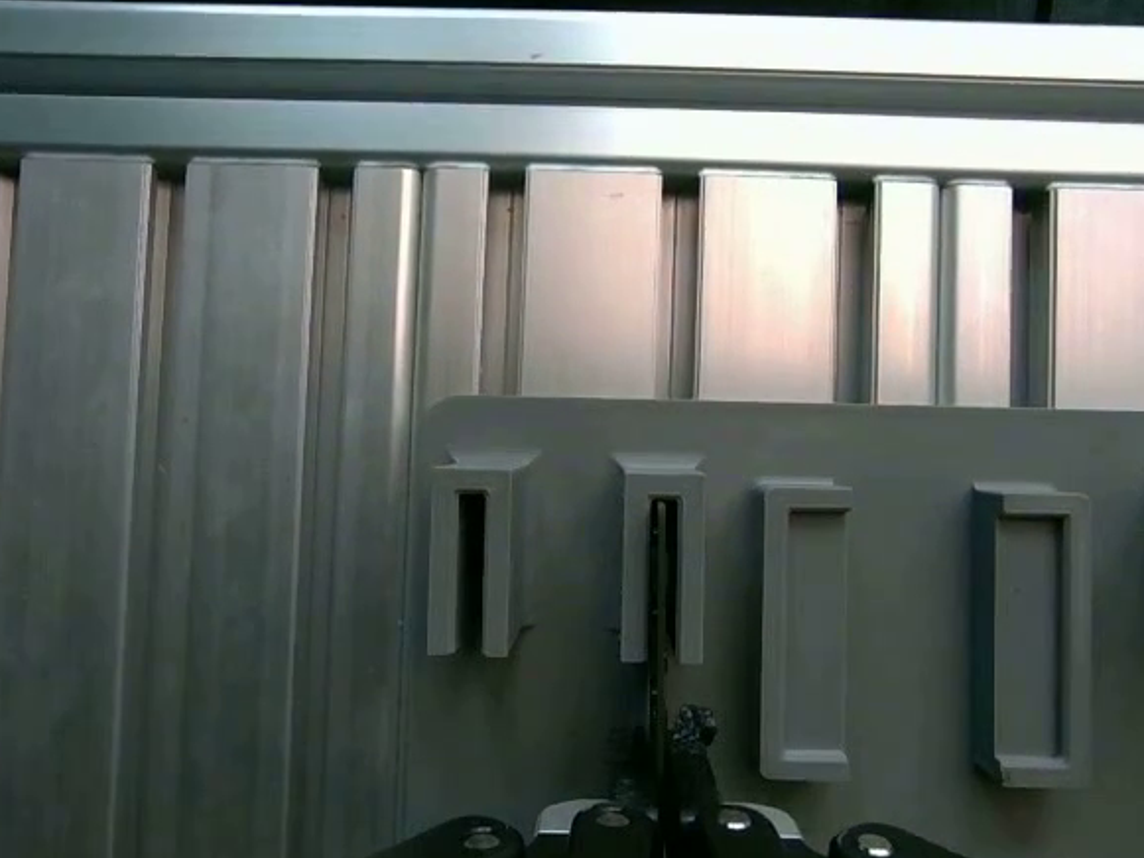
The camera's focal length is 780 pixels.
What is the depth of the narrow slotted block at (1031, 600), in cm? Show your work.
Actual size: about 6.0 cm
Edge pixels: (1031, 485), (1031, 786)
Size in pixels = 786 - 485 = 301 px
Depth = focal length * actual size / size in pixels = 780 * 6.0 / 301 = 15.5 cm
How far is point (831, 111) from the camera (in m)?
0.178
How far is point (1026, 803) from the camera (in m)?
0.166
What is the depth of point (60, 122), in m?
0.178
